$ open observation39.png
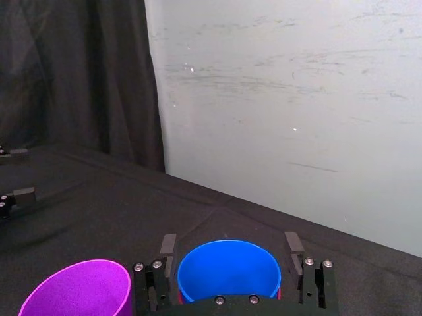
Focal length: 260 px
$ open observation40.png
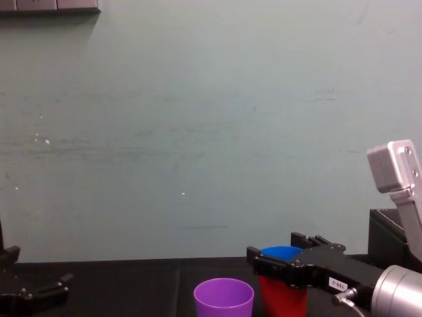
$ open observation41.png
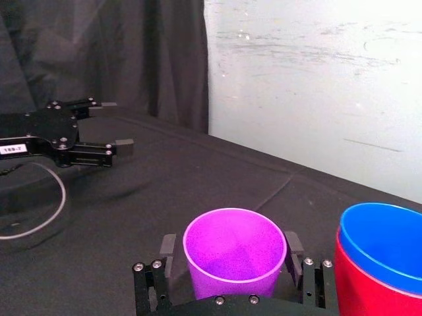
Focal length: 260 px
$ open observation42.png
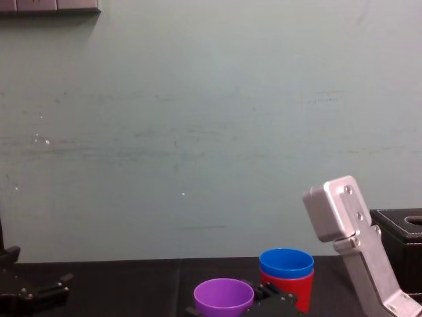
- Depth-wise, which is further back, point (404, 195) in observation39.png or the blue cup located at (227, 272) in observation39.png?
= point (404, 195) in observation39.png
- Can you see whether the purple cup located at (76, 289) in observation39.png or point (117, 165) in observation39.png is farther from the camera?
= point (117, 165) in observation39.png
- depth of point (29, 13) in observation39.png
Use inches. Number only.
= 24.4
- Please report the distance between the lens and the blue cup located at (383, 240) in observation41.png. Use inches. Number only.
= 7.2
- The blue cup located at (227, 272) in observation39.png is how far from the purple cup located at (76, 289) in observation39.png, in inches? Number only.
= 4.4
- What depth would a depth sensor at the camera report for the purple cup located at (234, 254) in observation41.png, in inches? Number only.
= 8.0
